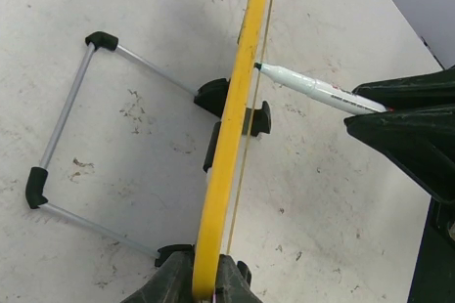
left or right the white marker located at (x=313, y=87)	right
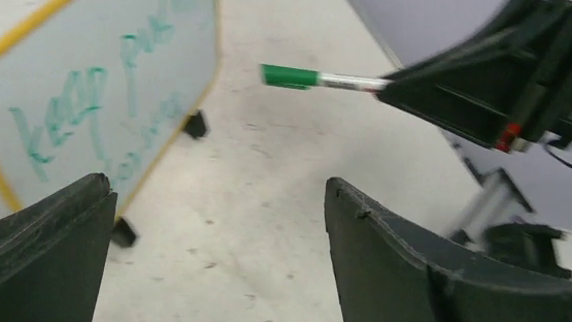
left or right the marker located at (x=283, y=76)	right
